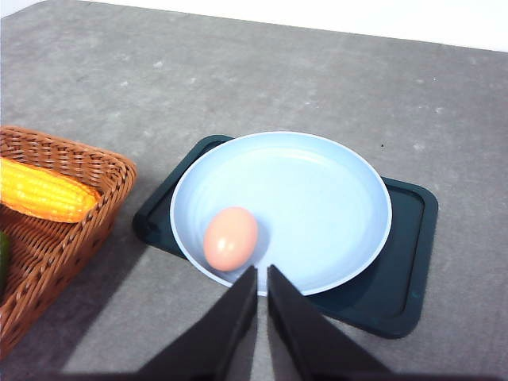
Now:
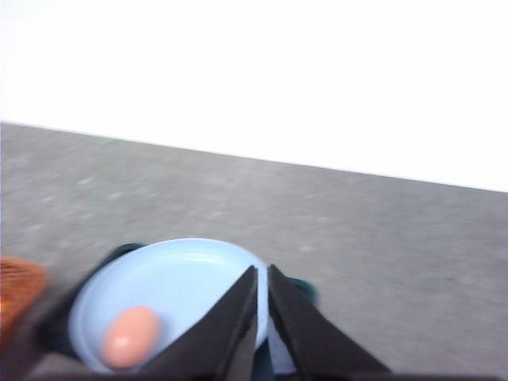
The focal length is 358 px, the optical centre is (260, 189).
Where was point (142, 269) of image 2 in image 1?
[231, 165]
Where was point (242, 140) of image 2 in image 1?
[334, 8]
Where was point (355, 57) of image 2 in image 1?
out of view
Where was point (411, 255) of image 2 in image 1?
out of view
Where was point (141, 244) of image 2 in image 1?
[227, 137]
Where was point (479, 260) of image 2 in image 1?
out of view
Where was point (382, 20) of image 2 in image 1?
out of view
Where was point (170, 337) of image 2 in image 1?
[267, 240]
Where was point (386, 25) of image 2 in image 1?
out of view
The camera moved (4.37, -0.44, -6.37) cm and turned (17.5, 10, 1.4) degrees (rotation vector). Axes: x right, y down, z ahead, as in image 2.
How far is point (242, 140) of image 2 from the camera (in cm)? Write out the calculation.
Match in image 1: (334, 8)
Lens distortion: small
Without the rotation = (334, 8) rotated by (-17.5, -10, -1.4) degrees = (263, 132)
Disparity in x = 263 − 242 = 21 px
Pixels from centre = 263 − 260 = 3 px
Depth = (focal length × move right − pixels from centre × move ahead) ÷ disparity = (358 × 4.37 − 3 × (-6.37)) ÷ 21 = (1564.46 − (-19.11)) ÷ 21 = 1583.57 ÷ 21 = 75.4 cm
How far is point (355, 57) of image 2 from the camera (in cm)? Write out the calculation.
Match in image 1: out of view, so can't triangulate
Estimated depth ≈ 63.6 cm
